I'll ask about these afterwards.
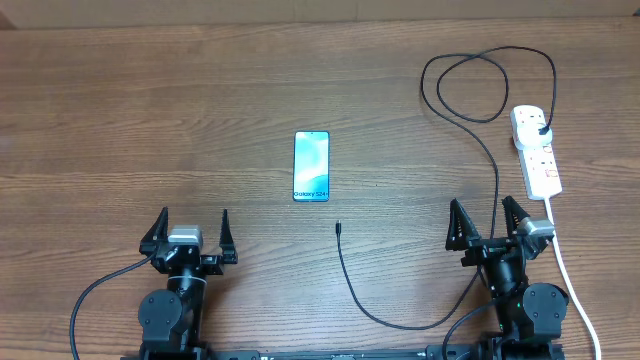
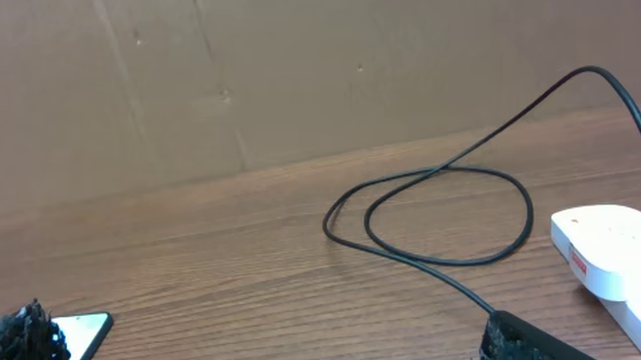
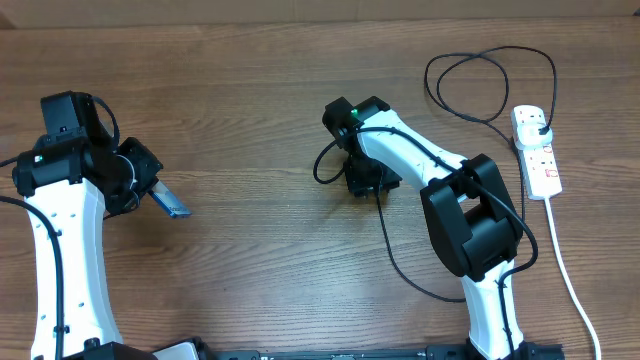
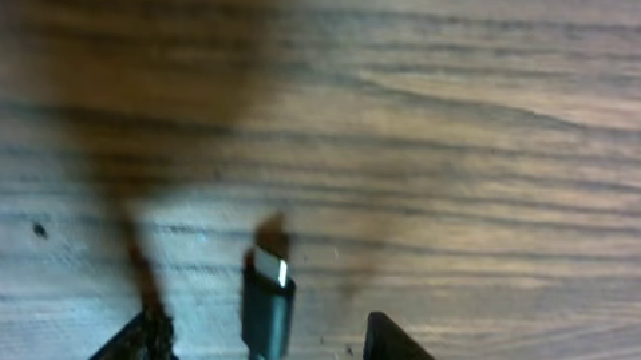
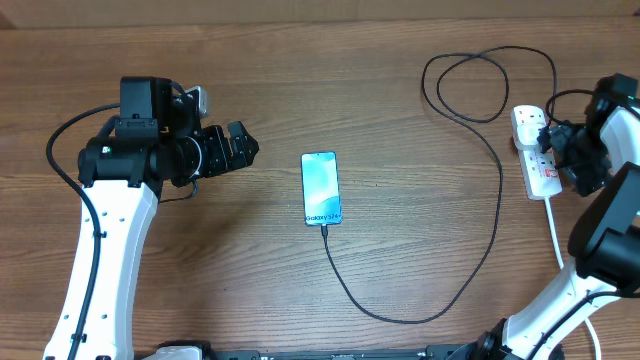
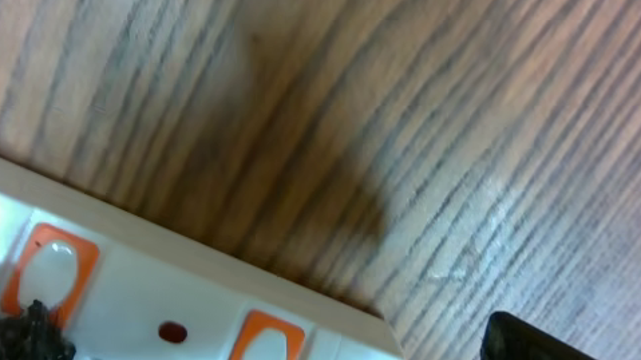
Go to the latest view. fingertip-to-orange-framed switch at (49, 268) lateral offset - 51 millimetres left
